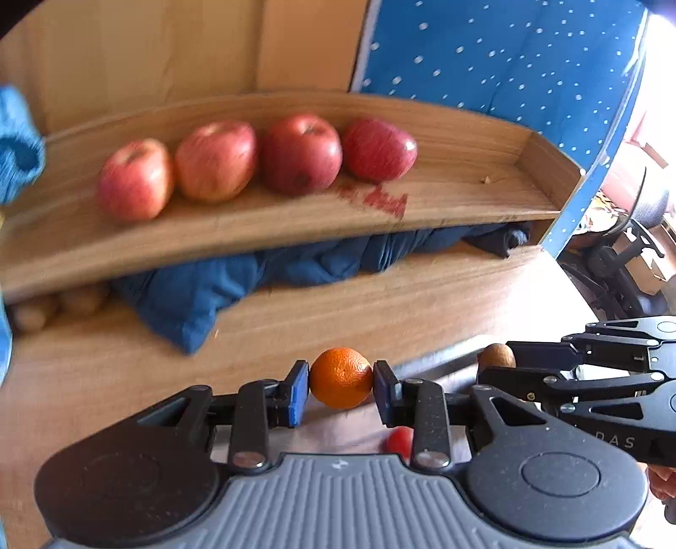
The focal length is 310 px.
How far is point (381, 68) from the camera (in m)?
0.242
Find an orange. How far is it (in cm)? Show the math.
Pixel: (341, 377)
Endpoints: (341, 347), (341, 409)
Size in pixels = 409 - 347 = 62 px
Actual size: about 3.1 cm
Distance from the camera = focal length * actual size / size in pixels = 310 * 3.1 / 62 = 15.5 cm
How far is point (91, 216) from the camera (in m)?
0.194
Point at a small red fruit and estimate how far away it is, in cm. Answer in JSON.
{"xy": [399, 441], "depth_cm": 18.8}
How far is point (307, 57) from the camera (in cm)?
21.6
